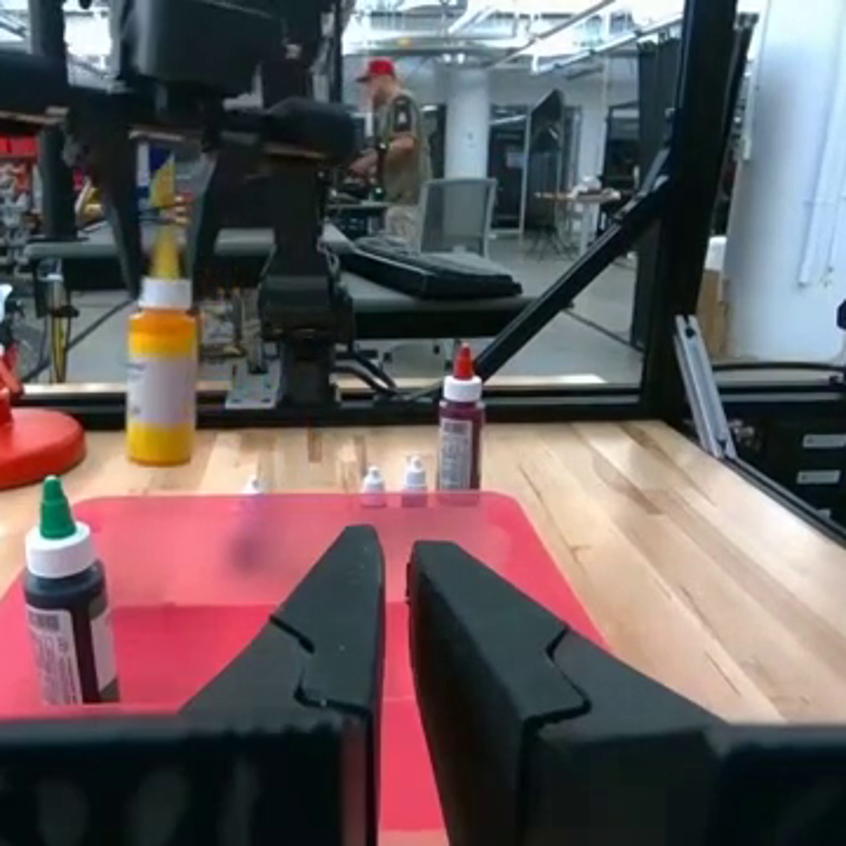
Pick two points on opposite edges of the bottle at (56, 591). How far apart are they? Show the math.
Physical span ≈ 3.4 cm
Edge pixels: (24, 596), (103, 586)
Span in the image = √((103 − 24)² + (596 − 586)²) = 80 px
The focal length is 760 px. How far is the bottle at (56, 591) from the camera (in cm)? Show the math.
Distance from the camera = focal length × physical span / span in the image = 760 × 3.4 / 80 = 32.3 cm
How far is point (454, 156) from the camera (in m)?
4.70
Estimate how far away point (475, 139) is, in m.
4.59
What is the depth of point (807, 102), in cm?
333.6
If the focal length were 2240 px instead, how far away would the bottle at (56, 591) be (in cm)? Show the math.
Distance from the camera = focal length × physical span / span in the image = 2240 × 3.4 / 80 = 95.2 cm
